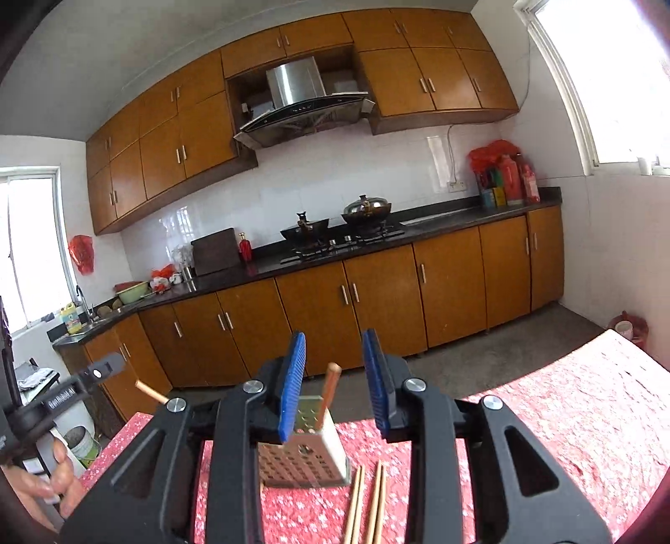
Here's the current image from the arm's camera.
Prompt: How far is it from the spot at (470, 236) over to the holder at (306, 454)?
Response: 1.4 m

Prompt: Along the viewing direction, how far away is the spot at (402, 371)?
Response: 0.1 m

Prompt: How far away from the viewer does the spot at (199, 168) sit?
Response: 1.4 m

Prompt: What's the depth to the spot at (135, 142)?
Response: 1.4 m

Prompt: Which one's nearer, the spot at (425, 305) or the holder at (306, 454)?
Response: The holder at (306, 454)

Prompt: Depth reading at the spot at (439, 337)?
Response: 1.4 m

